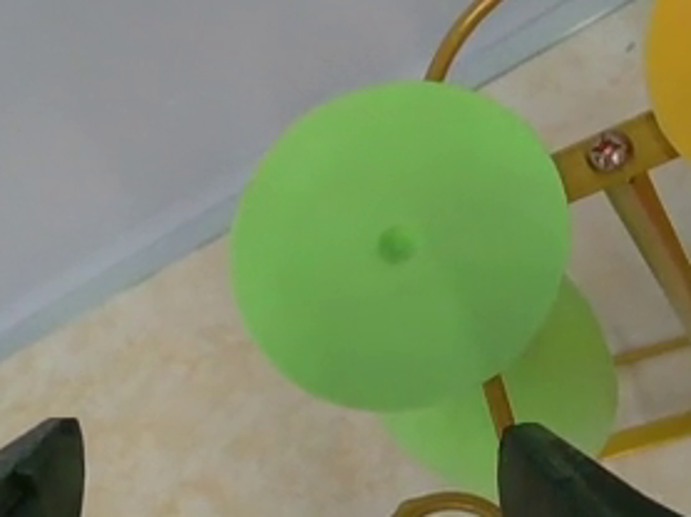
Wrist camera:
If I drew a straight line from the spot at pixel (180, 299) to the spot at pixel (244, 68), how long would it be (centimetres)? 16.2 centimetres
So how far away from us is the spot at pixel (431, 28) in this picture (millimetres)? 611 millimetres
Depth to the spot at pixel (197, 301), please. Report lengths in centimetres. 64.4 centimetres
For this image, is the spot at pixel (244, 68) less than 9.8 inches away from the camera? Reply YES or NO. NO
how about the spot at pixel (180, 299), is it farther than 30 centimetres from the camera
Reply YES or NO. YES
